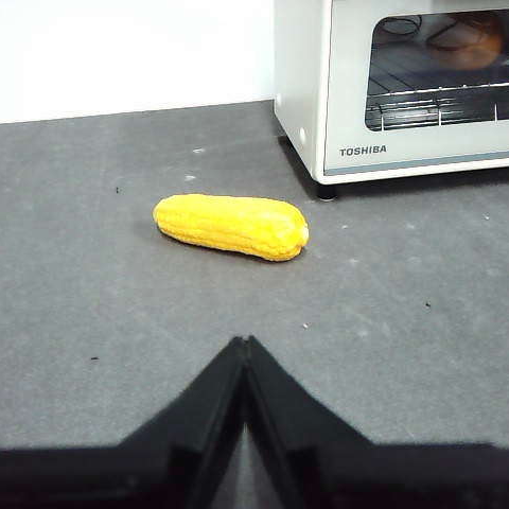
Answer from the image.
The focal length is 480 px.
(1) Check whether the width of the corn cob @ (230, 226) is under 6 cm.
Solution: Yes.
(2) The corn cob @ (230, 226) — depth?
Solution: ~36 cm.
